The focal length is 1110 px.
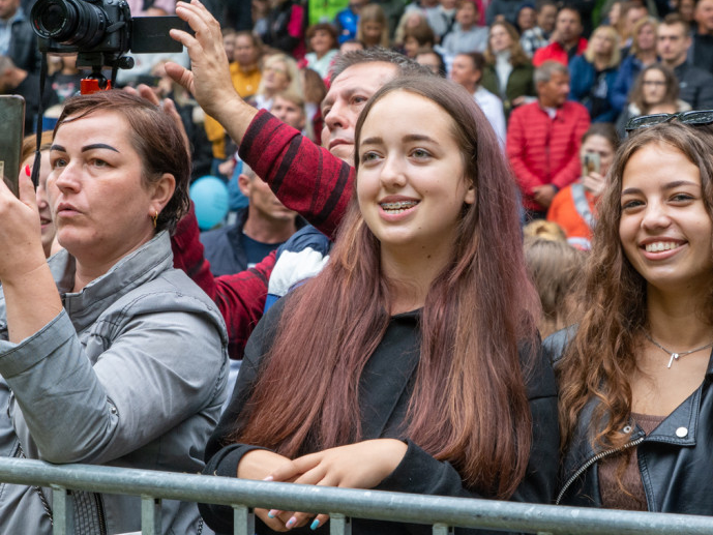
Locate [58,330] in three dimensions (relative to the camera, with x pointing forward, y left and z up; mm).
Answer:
(2237, 597, -126)

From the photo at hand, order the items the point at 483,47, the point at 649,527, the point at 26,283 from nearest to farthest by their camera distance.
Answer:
the point at 649,527
the point at 26,283
the point at 483,47

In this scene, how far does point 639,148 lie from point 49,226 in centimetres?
178

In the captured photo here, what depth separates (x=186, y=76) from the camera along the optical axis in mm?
3162

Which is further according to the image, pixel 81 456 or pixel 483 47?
pixel 483 47

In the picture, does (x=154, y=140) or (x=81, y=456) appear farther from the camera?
(x=154, y=140)

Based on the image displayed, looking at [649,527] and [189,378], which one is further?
[189,378]

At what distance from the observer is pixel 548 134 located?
8.85m

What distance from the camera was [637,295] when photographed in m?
2.73

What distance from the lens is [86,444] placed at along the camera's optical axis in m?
2.28

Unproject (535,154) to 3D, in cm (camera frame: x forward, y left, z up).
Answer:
(881, -143, 90)

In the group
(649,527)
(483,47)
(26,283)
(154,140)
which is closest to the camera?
(649,527)

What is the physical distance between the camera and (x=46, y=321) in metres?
2.24

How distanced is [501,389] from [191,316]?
78 cm

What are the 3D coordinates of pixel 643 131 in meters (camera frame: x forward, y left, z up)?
(2.74, -0.71, 0.34)

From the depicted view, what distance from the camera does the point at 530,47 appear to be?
1168 centimetres

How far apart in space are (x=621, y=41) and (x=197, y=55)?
8.56m

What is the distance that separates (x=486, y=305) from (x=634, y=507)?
54 cm

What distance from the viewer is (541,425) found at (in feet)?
7.74

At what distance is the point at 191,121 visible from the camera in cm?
989

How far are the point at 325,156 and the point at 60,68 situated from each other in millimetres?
8576

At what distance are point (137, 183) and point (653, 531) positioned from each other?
1559 mm

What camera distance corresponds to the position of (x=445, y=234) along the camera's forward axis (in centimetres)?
254
